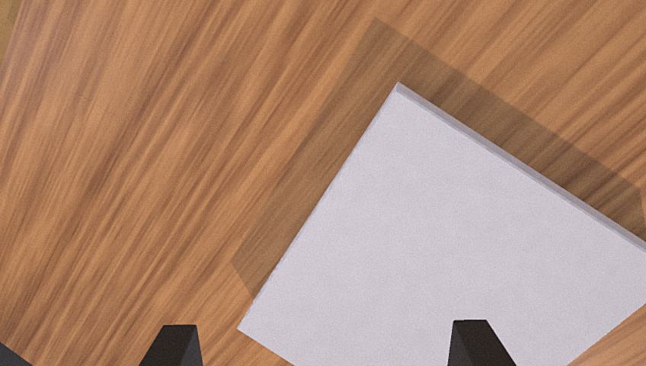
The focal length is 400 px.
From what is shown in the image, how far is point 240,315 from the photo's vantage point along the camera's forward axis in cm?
22.8

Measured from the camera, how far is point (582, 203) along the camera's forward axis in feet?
0.517

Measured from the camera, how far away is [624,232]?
0.503 feet

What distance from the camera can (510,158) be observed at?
0.152 m

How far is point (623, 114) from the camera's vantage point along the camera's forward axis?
153 millimetres

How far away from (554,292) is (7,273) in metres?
0.311

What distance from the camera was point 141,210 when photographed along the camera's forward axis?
21.7 cm

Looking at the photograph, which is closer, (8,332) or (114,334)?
(114,334)

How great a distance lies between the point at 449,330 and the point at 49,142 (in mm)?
223

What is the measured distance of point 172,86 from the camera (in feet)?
0.617

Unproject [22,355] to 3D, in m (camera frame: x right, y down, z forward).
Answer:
(-0.213, 0.122, 0.283)

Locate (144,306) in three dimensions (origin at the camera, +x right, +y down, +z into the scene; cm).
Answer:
(-10.8, 7.4, 24.1)

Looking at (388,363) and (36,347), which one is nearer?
(388,363)

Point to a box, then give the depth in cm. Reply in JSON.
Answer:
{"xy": [444, 255], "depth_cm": 16.2}

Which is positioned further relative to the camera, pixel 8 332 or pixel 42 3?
pixel 8 332

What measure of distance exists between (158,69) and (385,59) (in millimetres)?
105

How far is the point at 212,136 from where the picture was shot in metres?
0.193

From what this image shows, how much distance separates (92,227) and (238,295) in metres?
0.093
